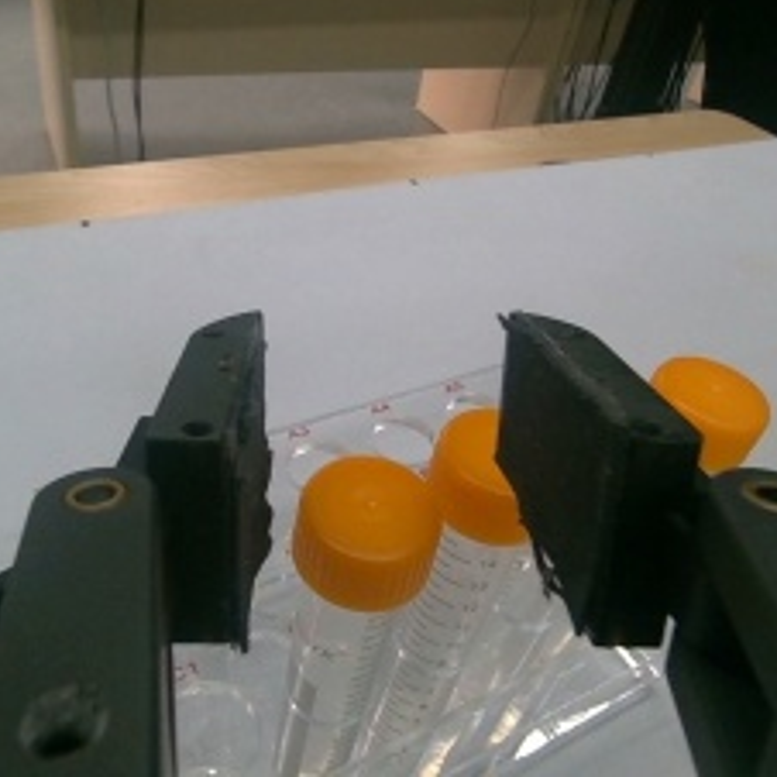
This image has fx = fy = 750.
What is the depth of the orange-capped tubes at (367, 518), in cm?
10.6
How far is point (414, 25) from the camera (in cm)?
160.6
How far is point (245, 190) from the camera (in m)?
0.474
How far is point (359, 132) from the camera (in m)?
2.196
